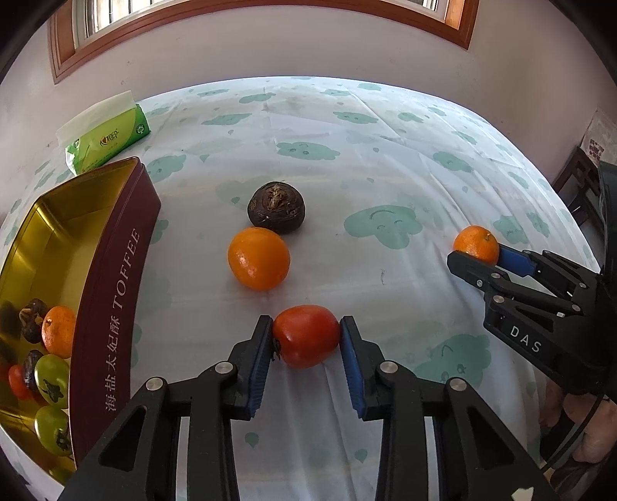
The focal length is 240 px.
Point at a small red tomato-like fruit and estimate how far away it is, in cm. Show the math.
Location: (307, 335)
Endpoints: (276, 344), (339, 327)
Size in the image = √((339 − 276)² + (344 − 327)²) = 65 px
True size ≈ 3.1 cm
Depth = focal length × true size / size in the image = 240 × 3.1 / 65 = 11.4 cm
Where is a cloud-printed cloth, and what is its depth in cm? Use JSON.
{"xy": [386, 162], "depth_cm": 23.6}
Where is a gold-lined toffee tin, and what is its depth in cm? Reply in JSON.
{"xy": [116, 278], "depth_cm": 11.0}
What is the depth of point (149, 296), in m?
0.14
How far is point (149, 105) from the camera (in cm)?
35.2
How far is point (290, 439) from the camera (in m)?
0.10
